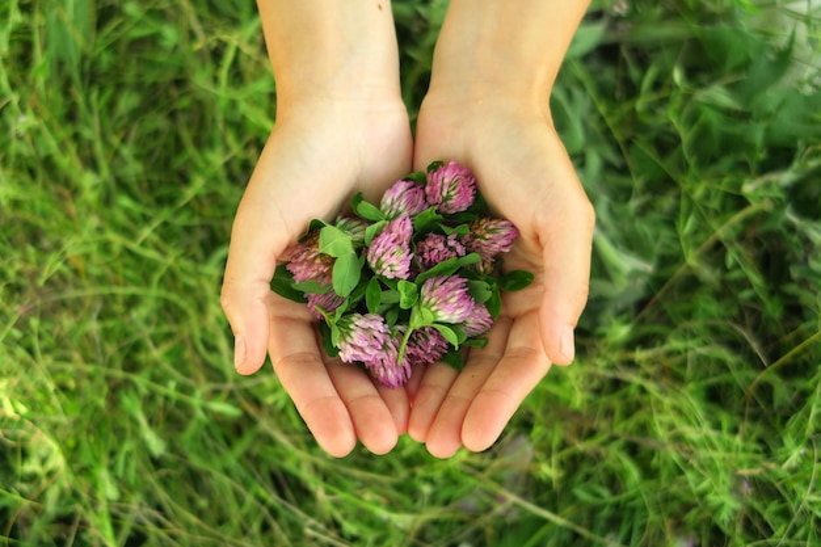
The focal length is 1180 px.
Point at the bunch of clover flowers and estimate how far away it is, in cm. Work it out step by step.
Pixel: (405, 274)
Opposite edges: (316, 316), (510, 224)
Span in the image = √((510 − 316)² + (316 − 224)²) = 215 px
Actual span ≈ 10.5 cm
Depth = focal length × actual span ÷ span in the image = 1180 × 10.5 ÷ 215 = 57.6 cm
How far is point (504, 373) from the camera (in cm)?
57.1
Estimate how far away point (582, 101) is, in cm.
70.3
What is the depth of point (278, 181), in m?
0.576
